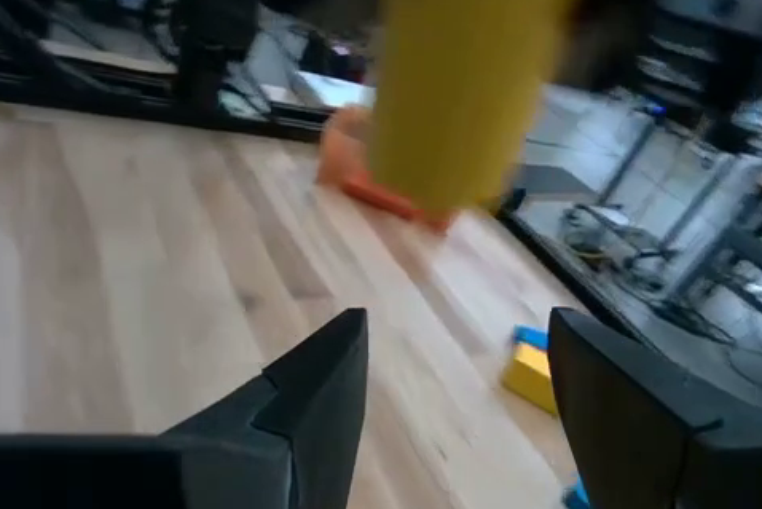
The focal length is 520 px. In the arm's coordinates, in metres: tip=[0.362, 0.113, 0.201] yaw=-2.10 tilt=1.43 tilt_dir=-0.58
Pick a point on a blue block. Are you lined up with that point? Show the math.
Blue block: pixel (528, 335)
Going straight down, the gripper lands: below the image
Offset right in the image ≈ 0.182 m
Offset up in the image ≈ 0.300 m
Image right, in the arm's axes = (cos(yaw), sin(yaw)) = (cos(-2.10), sin(-2.10)) = (-0.505, -0.863)
Image up, in the arm's axes = (-sin(yaw), cos(yaw)) = (0.863, -0.505)
Move = offset right × image right + offset up × image up = 0.182 × (-0.505, -0.863) + 0.300 × (0.863, -0.505) = (0.167, -0.309) m
New position = tip + move = (0.362, 0.113) + (0.167, -0.309) = (0.529, -0.196) m
Length of the move = √(0.167² + (-0.309)²) = 0.351 m
Lined up (within 0.02 m)? 0.351 ≥ 0.02, so no
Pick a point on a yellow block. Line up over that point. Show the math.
Yellow block: pixel (528, 374)
Going straight down, the gripper lands: below the image
Offset right in the image ≈ 0.164 m
Offset up in the image ≈ 0.235 m
Image right, in the arm's axes = (cos(yaw), sin(yaw)) = (cos(-2.10), sin(-2.10)) = (-0.505, -0.863)
Image up, in the arm's axes = (-sin(yaw), cos(yaw)) = (0.863, -0.505)
Move = offset right × image right + offset up × image up = 0.164 × (-0.505, -0.863) + 0.235 × (0.863, -0.505) = (0.120, -0.260) m
New position = tip + move = (0.362, 0.113) + (0.120, -0.260) = (0.482, -0.147) m
Length of the move = √(0.120² + (-0.260)²) = 0.286 m
Already lined up (within 0.02 m)? 0.286 ≥ 0.02, so no
